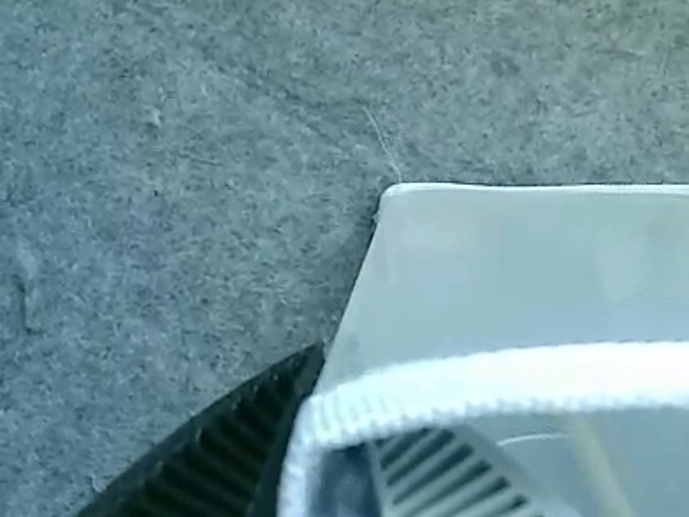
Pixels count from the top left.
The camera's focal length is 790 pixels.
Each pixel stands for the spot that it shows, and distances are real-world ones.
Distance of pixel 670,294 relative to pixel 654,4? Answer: I'd say 4.9 inches.
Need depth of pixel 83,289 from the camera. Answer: Looks like 12.0 inches.
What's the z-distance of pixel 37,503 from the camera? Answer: Roughly 11.6 inches.
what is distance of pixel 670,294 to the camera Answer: Its depth is about 11.3 inches.
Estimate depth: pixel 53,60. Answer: It's roughly 12.4 inches from the lens.
